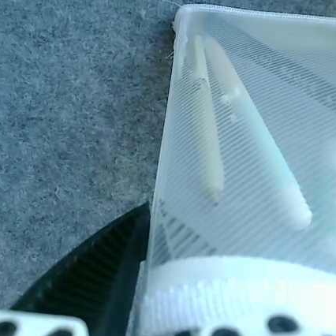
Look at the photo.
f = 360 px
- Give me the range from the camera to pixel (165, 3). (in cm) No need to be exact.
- Maybe 27 centimetres.
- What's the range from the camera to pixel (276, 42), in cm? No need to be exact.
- Roughly 27 centimetres from the viewpoint.
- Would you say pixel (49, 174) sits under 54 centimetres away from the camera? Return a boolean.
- true
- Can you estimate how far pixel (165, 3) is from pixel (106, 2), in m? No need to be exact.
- I get 0.04 metres.
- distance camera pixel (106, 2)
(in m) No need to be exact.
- The depth is 0.27 metres.
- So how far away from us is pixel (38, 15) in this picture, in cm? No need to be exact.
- That's 26 centimetres.
